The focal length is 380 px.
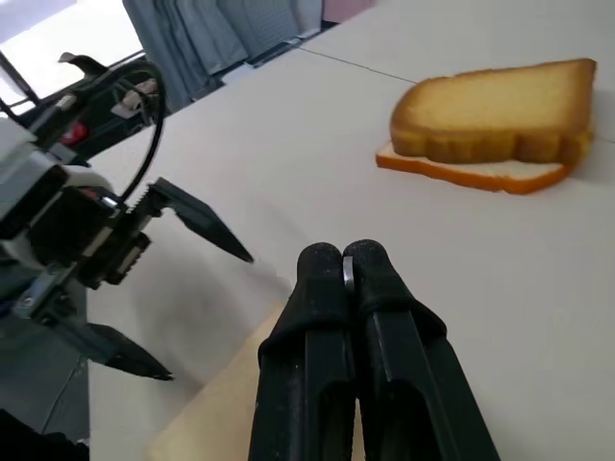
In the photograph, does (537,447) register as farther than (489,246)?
No

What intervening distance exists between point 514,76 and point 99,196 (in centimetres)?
30.7

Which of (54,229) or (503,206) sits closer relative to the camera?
(54,229)

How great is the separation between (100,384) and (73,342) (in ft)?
0.25

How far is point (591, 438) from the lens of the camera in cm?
15.1

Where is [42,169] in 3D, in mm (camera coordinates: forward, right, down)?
(166, -116, -28)

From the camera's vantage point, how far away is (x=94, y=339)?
0.19 metres

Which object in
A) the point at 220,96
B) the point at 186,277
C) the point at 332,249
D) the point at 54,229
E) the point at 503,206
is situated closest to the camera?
the point at 332,249

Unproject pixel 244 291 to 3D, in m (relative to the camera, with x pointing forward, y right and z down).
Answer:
(0.267, -0.041, 0.042)

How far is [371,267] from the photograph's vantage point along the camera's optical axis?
0.269 feet

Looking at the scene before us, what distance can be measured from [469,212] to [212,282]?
0.622ft

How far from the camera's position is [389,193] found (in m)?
0.29

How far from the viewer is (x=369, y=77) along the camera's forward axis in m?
0.45

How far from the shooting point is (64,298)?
0.638 feet

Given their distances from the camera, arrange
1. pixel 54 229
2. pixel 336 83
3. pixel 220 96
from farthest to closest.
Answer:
1. pixel 220 96
2. pixel 336 83
3. pixel 54 229

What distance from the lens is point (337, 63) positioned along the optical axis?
515mm

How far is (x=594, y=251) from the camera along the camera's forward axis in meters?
0.21

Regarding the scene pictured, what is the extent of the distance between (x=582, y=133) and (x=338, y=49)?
1.339 feet

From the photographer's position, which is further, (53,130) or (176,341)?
(176,341)

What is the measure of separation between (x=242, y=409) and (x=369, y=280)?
6.02 inches

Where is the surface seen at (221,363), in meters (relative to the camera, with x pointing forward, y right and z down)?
(0.231, -0.050, 0.081)

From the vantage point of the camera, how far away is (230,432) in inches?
7.51

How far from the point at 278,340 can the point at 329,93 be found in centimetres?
43.3
